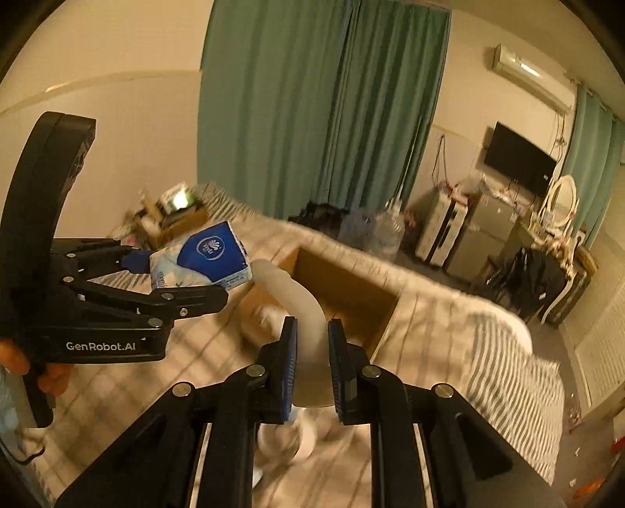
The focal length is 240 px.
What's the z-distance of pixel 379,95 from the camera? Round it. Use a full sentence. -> From where the picture was taken, pixel 379,95 is about 170 cm away.
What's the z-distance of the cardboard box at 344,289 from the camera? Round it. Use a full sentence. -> From where the picture was taken, the cardboard box at 344,289 is about 47 cm away.
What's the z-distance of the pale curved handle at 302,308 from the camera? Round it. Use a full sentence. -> From where the picture was taken, the pale curved handle at 302,308 is about 12 cm away.
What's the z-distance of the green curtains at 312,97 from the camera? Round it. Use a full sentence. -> From where the picture was taken, the green curtains at 312,97 is about 153 cm away.
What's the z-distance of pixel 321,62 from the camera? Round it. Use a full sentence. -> From where the picture was taken, pixel 321,62 is about 137 cm away.
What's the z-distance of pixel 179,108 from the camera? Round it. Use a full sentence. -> From where the picture was taken, pixel 179,108 is about 63 cm away.
